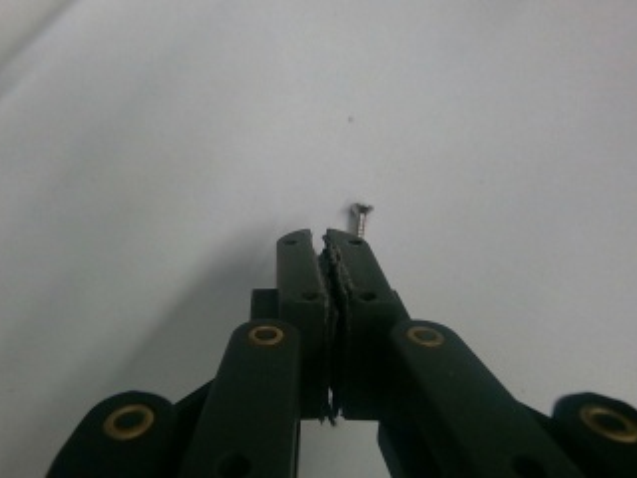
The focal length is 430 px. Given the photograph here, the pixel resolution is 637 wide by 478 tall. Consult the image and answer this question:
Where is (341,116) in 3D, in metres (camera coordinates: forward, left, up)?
(0.135, -0.007, 0.038)

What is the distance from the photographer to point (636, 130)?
0.583ft

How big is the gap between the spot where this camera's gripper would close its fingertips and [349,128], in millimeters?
48

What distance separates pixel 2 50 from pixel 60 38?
0.59 inches

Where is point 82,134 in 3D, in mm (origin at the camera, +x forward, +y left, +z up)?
(109, 63, 28)

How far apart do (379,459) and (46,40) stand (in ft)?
0.475

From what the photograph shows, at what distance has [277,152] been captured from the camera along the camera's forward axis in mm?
126

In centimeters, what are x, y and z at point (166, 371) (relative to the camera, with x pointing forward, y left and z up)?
(10.3, 3.8, -3.3)

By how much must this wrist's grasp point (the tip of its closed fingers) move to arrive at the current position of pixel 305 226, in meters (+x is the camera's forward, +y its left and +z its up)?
(0.011, 0.004, 0.010)

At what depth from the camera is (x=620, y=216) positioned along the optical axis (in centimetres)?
16.5

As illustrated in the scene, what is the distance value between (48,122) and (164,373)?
0.235ft

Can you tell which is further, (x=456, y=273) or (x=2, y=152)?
(x=456, y=273)

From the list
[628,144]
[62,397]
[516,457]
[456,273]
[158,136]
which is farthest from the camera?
[628,144]

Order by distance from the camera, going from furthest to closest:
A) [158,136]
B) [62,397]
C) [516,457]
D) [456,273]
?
1. [456,273]
2. [158,136]
3. [62,397]
4. [516,457]

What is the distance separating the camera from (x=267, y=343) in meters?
0.066

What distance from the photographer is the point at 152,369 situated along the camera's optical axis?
0.335 ft

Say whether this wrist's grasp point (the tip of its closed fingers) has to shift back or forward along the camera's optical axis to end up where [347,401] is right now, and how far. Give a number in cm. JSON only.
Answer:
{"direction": "back", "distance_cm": 3.6}

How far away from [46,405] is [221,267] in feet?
0.170

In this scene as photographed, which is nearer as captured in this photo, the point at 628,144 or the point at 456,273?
the point at 456,273

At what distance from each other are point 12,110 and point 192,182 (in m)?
0.049

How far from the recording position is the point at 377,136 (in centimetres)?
13.8

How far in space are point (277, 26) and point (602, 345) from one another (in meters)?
0.147

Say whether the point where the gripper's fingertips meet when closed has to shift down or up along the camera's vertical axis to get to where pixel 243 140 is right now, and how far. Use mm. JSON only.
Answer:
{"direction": "up", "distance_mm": 35}

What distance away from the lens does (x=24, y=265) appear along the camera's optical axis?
0.320 feet

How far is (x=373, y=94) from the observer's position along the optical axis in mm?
141

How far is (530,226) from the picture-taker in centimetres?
15.0
